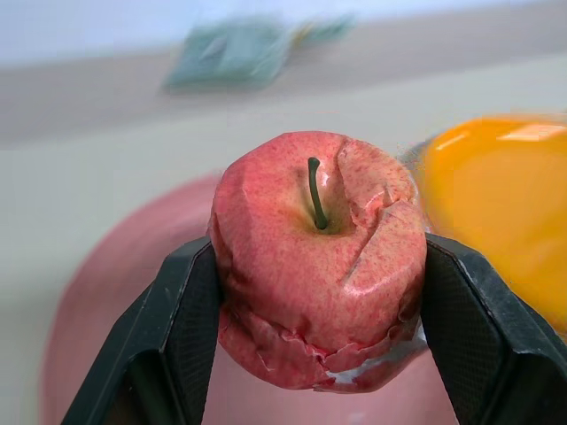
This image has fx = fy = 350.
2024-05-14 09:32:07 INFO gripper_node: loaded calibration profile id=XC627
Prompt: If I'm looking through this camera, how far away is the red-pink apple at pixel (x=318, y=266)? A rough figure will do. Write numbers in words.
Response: seven centimetres

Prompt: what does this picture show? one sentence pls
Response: A black gripper is holding a wrinkled red-pink apple, possibly a fake one, above a pink round plate-like surface.

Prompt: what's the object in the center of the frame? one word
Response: Apple

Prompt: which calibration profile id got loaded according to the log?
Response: XC627

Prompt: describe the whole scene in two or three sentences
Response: A red-pink apple with a dark green stem and a creased surface sits between two black gripper fingers. Behind it is a blurry pink round dish on a pale surface, with a shiny yellow-orange object at the right. A blurry teal item is further back near the top.

